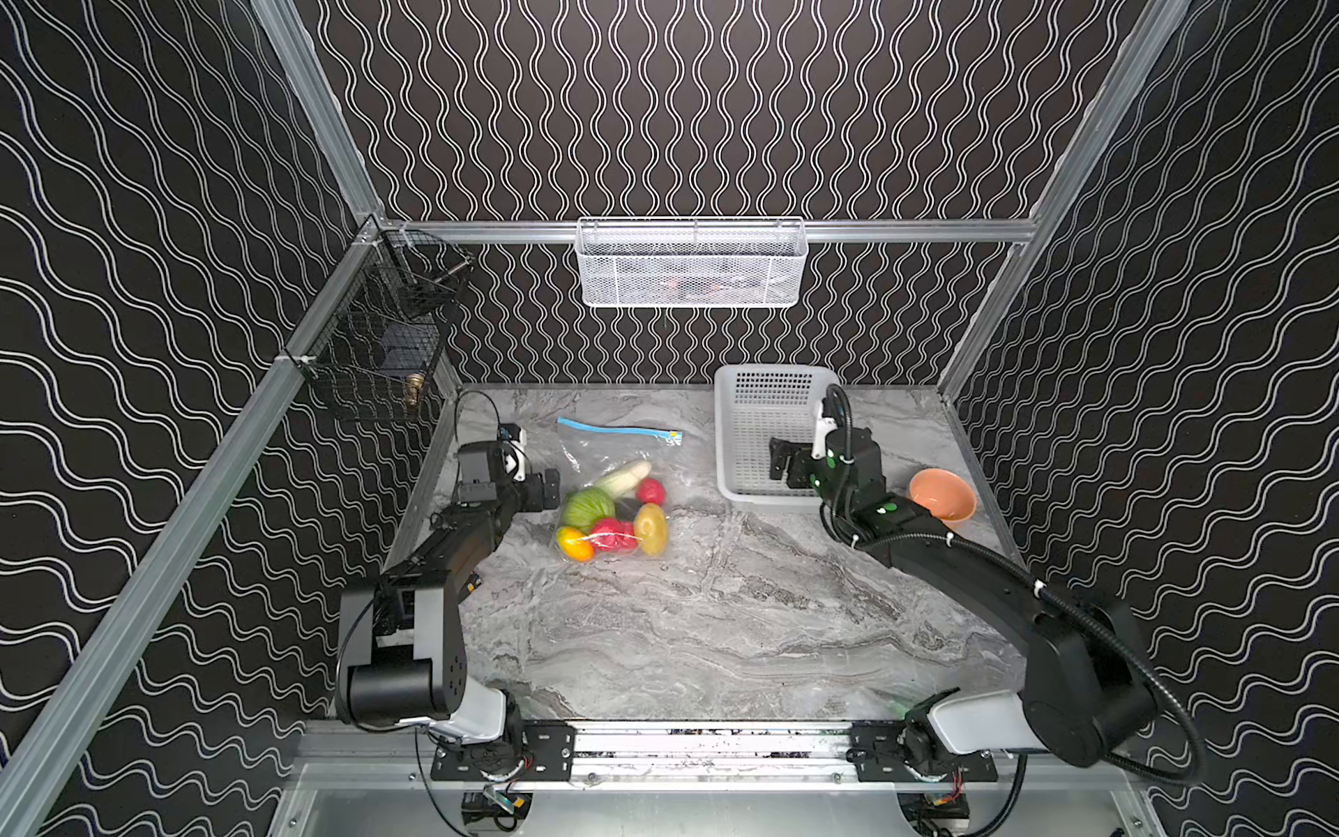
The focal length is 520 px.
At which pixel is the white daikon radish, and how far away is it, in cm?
(618, 483), 101.6 cm
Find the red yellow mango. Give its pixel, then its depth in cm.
(570, 542), 87.8 cm
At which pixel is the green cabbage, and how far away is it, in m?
(587, 503), 0.920 m
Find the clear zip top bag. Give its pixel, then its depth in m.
(618, 494), 1.019 m
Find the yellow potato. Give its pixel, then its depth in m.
(651, 521), 0.912 m
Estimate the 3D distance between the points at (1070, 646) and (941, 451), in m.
0.747
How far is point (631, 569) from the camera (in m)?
0.942
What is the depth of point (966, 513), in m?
0.938
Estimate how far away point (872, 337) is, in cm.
116.4
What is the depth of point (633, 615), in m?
0.893
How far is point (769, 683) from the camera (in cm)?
82.7
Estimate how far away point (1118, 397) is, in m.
1.175
